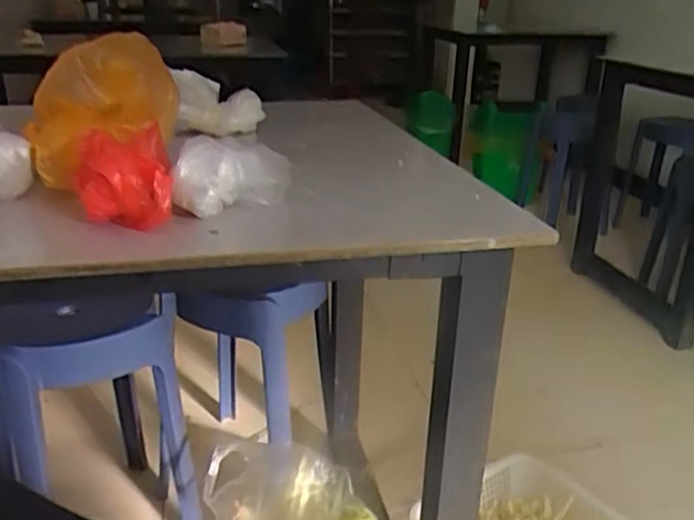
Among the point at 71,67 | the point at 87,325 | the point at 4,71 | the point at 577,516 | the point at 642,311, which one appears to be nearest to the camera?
the point at 71,67

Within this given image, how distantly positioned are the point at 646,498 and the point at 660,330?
59.2 centimetres

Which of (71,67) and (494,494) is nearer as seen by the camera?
(71,67)

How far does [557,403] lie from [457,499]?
77.3 centimetres

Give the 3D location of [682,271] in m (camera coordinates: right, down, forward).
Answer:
(1.030, 0.035, 2.036)

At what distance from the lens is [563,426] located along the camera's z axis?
1433 millimetres

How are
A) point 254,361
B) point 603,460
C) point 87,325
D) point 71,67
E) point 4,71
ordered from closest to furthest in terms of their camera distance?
point 71,67
point 87,325
point 603,460
point 254,361
point 4,71

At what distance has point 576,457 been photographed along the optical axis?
1.387 metres

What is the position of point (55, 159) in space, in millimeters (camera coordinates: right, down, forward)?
(-243, -83, 551)

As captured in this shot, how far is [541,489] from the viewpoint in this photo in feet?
3.873

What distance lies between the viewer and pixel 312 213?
0.607 meters

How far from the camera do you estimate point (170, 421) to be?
40.89 inches

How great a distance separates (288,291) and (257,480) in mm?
321

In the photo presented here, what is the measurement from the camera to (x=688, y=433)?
1.505 meters

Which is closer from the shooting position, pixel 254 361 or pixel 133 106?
pixel 133 106

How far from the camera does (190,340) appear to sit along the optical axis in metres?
1.660

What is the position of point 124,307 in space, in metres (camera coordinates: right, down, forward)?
(-0.329, 0.071, 0.982)

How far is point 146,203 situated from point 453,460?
1.469ft

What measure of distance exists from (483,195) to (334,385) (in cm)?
70.3

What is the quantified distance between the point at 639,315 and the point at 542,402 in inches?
24.43

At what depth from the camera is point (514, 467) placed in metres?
1.214

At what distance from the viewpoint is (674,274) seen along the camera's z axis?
1988 mm

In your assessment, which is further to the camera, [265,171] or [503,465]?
[503,465]
